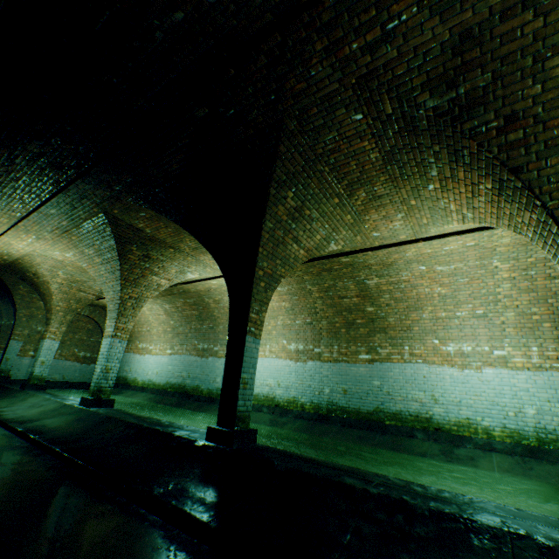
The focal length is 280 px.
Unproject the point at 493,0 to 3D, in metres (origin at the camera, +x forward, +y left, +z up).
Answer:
(2.39, -1.83, 2.38)

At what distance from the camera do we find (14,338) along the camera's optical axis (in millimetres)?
13242

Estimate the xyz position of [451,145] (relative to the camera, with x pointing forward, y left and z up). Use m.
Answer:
(3.50, -2.15, 1.68)

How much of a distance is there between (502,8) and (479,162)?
1.45 metres

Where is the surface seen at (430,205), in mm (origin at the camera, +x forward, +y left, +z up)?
(5008, -2700, 1322)

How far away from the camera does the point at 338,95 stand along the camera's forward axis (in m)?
3.40

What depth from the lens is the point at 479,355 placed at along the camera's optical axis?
7.15 m

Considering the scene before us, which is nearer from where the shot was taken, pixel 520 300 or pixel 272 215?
pixel 272 215

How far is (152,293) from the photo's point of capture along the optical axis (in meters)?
8.75

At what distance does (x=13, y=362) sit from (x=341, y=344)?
15172 mm

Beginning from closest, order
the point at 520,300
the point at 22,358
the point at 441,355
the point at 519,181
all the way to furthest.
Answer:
the point at 519,181, the point at 520,300, the point at 441,355, the point at 22,358

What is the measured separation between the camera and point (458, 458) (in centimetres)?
629

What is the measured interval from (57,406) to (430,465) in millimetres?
9501

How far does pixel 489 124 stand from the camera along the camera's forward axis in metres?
3.09

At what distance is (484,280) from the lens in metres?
6.96

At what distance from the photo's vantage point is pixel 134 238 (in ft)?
24.0

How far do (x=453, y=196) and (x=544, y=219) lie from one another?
140cm

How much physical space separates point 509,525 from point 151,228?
25.5 ft

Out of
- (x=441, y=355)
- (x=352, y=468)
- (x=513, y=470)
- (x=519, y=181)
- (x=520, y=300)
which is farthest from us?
(x=441, y=355)

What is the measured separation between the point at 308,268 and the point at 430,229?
341 centimetres

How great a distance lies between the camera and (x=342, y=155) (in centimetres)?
426

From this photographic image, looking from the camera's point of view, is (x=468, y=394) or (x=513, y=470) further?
(x=468, y=394)
